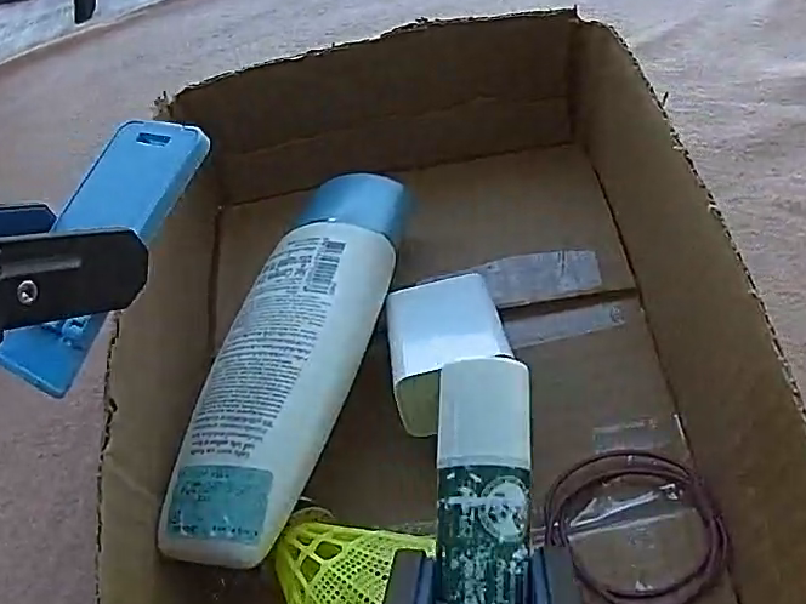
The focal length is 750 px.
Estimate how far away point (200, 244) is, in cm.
26.2
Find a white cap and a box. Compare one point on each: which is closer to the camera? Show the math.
White cap: pixel (486, 394), depth ~ 12.1 cm
Box: pixel (539, 159), depth ~ 29.0 cm
Depths: 12.1 < 29.0
Closer: white cap
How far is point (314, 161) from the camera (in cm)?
28.2
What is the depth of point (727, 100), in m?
0.311
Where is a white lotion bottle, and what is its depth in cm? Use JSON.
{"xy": [296, 340], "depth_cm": 20.7}
